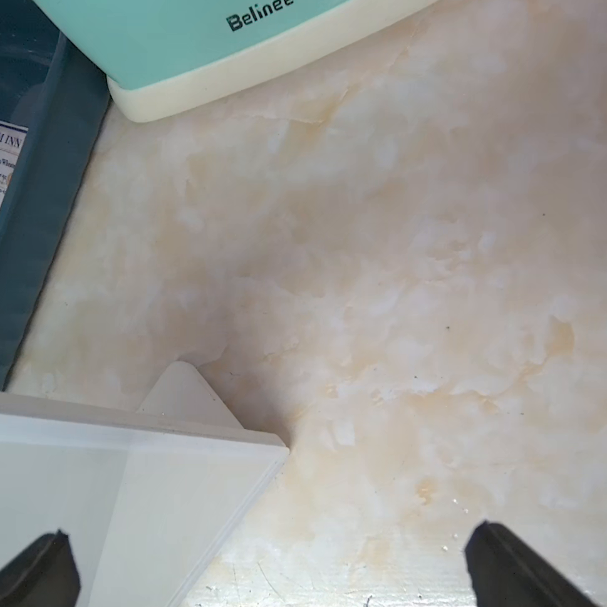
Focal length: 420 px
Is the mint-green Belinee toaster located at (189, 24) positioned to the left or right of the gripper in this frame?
Left.

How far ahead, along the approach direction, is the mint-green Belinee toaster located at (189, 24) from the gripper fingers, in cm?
About 25.7 cm.

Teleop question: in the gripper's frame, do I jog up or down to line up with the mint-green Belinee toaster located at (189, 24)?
Up.

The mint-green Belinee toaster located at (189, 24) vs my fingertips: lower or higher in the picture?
Higher.

